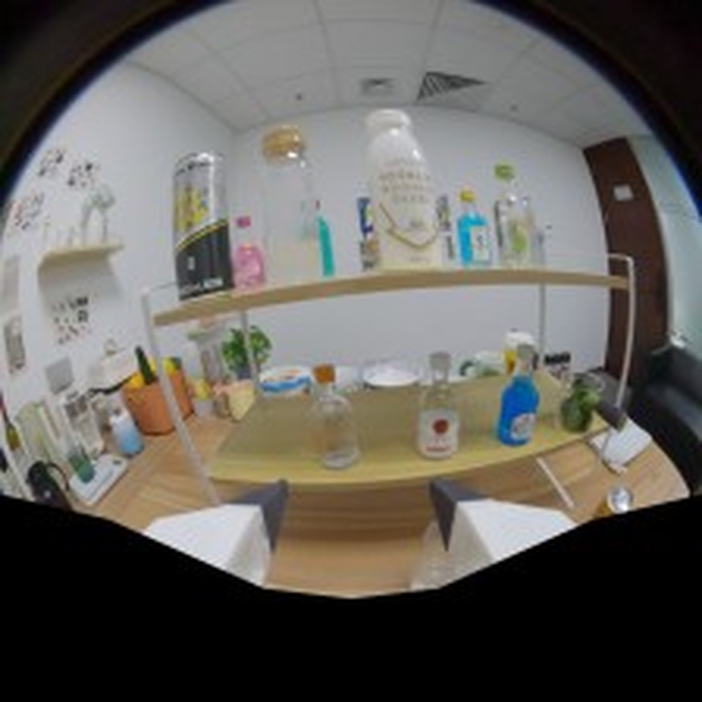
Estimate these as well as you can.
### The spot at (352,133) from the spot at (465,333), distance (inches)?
Approx. 73.1 inches.

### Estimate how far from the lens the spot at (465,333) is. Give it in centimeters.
Approx. 202.7 centimeters.

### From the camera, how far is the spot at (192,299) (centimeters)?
Approx. 19.6 centimeters.

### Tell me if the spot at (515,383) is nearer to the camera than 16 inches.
Yes.

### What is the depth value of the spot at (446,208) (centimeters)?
Approx. 176.3 centimeters.

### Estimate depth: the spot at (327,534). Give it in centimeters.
Approx. 32.4 centimeters.

